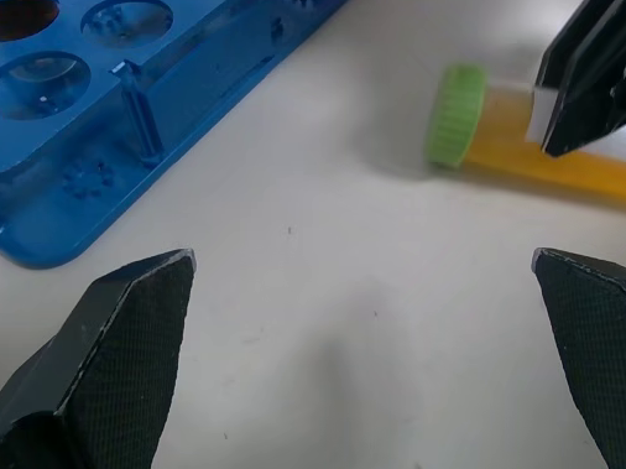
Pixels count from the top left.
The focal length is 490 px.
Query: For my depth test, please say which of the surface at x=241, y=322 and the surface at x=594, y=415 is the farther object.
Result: The surface at x=241, y=322.
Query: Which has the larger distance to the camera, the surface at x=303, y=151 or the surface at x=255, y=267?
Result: The surface at x=303, y=151.
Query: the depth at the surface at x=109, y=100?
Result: 140 mm.
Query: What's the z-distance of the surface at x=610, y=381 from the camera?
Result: 75 mm.
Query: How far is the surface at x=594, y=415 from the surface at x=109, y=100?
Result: 138 mm.
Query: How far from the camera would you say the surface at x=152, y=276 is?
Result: 82 mm.
